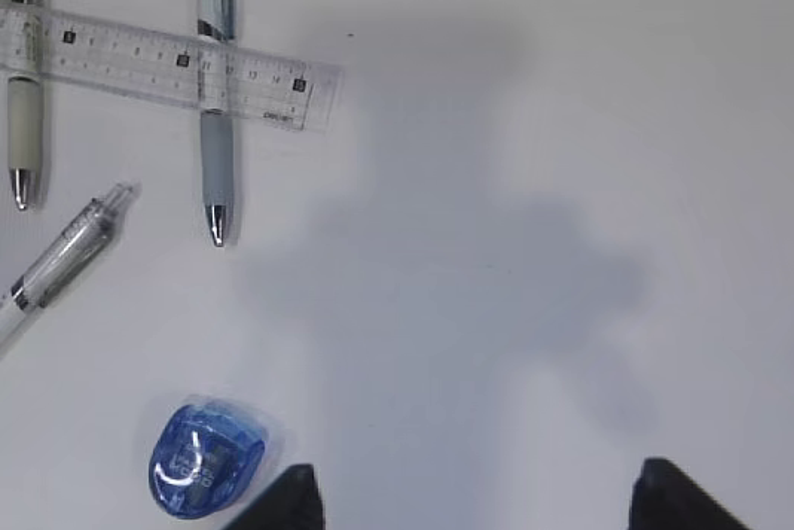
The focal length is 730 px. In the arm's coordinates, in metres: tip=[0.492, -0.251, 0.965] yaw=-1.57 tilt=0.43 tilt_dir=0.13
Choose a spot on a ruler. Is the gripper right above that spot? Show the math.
Ruler: at (127, 60)
Where the gripper would land: (489, 390)
Gap right in the picture ≈ -0.152 m
Gap up in the picture ≈ 0.139 m
Picture right, in the arm's axes = (cos(yaw), sin(yaw)) = (cos(-1.57), sin(-1.57)) = (0.001, -1.000)
Picture up, in the arm's axes = (-sin(yaw), cos(yaw)) = (1.000, 0.001)
Move = gap right · picture right + gap up · picture up = -0.152 · (0.001, -1.000) + 0.139 · (1.000, 0.001) = (0.139, 0.152) m
Goal = tip + move = (0.492, -0.251) + (0.139, 0.152) = (0.631, -0.099) m
Distance to move = √(0.139² + 0.152²) = 0.206 m
Lined up (within 0.02 m)? 0.206 ≥ 0.02, so no
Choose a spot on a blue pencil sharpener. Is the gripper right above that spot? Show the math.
Blue pencil sharpener: at (210, 450)
Where the gripper would land: (489, 390)
Gap right in the picture ≈ -0.108 m
Gap up in the picture ≈ -0.021 m
Picture right, in the arm's axes = (cos(yaw), sin(yaw)) = (cos(-1.57), sin(-1.57)) = (0.001, -1.000)
Picture up, in the arm's axes = (-sin(yaw), cos(yaw)) = (1.000, 0.001)
Move = gap right · picture right + gap up · picture up = -0.108 · (0.001, -1.000) + (-0.021) · (1.000, 0.001) = (-0.021, 0.108) m
Goal = tip + move = (0.492, -0.251) + (-0.021, 0.108) = (0.471, -0.143) m
Distance to move = √((-0.021)² + 0.108²) = 0.110 m
Lined up (within 0.02 m)? 0.110 ≥ 0.02, so no
